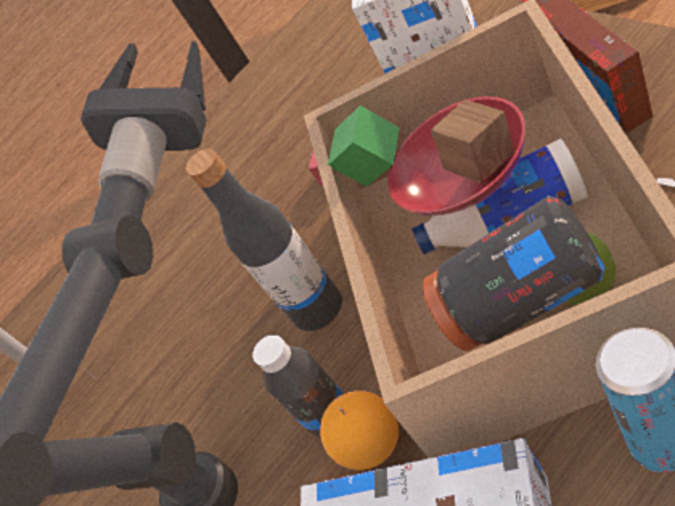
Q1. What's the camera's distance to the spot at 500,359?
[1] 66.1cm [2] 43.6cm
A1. [1]

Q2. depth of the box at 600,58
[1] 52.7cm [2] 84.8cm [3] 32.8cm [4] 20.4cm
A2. [2]

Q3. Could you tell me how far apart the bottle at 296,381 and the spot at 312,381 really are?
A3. 1.7cm

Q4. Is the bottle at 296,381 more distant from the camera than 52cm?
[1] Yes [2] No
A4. [1]

